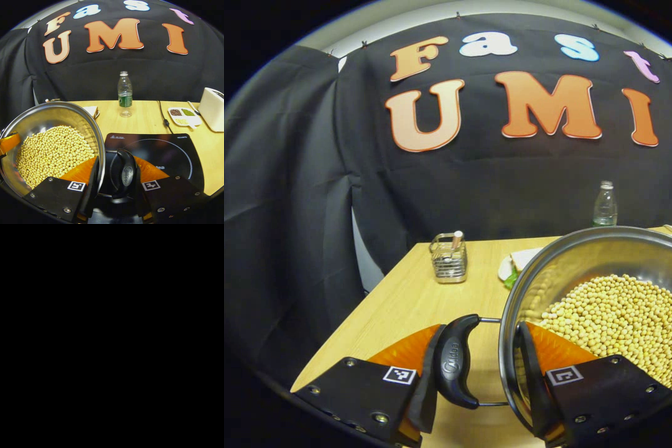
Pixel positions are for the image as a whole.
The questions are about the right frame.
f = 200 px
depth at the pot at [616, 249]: 176 millimeters
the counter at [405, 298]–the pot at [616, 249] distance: 452 millimeters
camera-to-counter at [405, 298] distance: 452 millimeters
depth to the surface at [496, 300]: 396 millimeters
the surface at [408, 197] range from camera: 854 millimeters
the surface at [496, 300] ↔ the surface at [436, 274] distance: 174 millimeters
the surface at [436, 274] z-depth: 498 millimeters
